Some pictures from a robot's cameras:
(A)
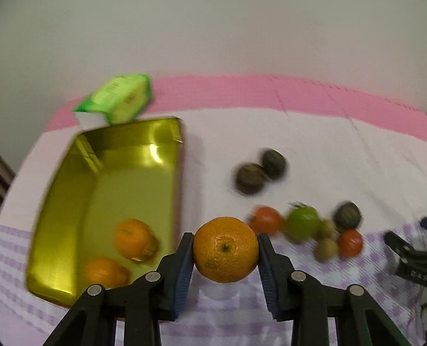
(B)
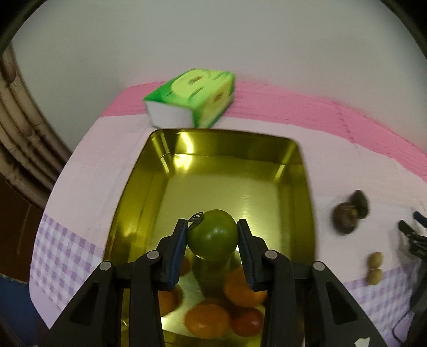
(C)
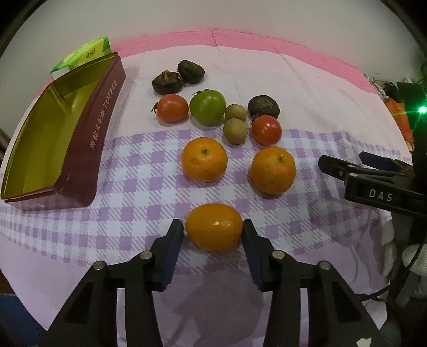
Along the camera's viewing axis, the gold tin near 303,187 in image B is 6 inches out.
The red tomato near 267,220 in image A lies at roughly 7 inches from the camera.
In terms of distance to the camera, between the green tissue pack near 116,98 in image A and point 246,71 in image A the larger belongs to point 246,71 in image A.
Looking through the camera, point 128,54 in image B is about 11 inches away.
